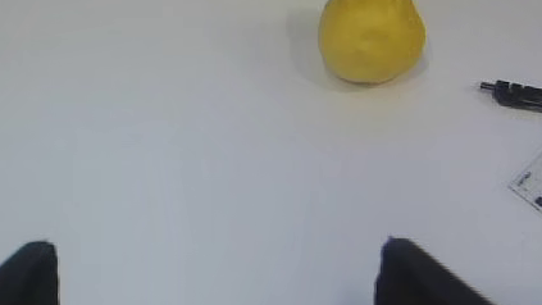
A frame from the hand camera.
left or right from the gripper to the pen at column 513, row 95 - right
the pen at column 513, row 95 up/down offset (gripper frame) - 6.3 centimeters down
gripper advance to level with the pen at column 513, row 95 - 29.8 centimeters
